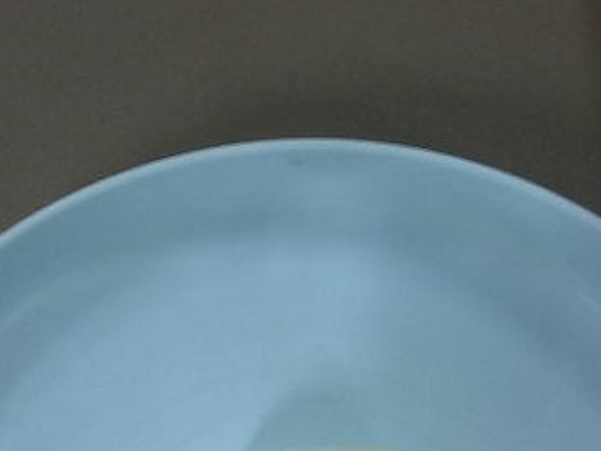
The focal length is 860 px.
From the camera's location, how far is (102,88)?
0.16 metres

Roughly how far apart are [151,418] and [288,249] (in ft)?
0.14

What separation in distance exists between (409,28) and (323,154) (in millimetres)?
36

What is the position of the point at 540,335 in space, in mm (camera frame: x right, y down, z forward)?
(45, 20, 162)

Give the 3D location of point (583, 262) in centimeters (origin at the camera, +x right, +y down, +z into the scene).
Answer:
(4.9, 0.7, 15.2)

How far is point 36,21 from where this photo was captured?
6.40 inches

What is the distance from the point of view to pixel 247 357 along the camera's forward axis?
0.536ft

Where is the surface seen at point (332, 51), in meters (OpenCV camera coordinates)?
(0.006, -0.033, 0.164)

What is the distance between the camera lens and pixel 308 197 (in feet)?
0.50

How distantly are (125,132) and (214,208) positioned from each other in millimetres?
26

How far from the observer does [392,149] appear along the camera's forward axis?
145mm

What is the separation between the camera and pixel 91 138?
164 mm

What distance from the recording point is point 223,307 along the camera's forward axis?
6.38 inches

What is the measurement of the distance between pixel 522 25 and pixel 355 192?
0.05 meters

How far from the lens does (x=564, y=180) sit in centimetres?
16.7

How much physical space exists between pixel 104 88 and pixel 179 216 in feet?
0.10

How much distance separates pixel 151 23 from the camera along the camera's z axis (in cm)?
16.3

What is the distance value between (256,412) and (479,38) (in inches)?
3.26
